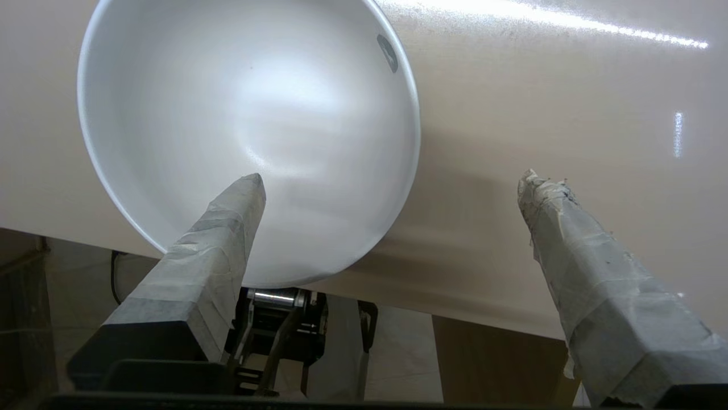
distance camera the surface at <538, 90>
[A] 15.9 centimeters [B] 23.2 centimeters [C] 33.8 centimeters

[A]

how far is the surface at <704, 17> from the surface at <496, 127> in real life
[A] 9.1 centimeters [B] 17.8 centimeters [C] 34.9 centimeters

[A]

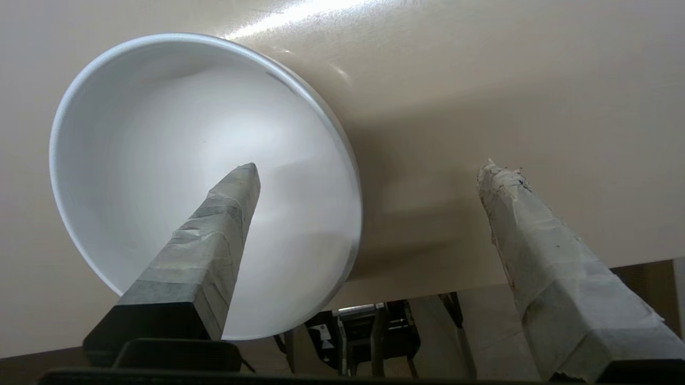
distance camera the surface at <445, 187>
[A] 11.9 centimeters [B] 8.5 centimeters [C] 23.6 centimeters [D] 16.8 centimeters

[D]

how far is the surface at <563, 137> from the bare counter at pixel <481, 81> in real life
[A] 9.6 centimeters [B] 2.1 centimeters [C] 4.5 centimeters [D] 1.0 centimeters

[C]

